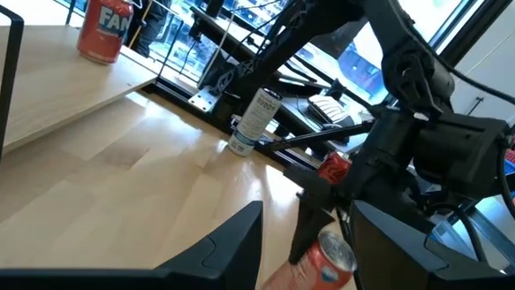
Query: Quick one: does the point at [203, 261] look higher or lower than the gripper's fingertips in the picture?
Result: lower
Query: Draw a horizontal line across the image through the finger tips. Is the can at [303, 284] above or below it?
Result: below
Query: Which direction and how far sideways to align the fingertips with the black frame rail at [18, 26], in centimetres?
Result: 21.3 cm left
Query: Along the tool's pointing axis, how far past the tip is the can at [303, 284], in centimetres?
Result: 14.7 cm
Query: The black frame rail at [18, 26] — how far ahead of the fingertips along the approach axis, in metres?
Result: 0.145 m
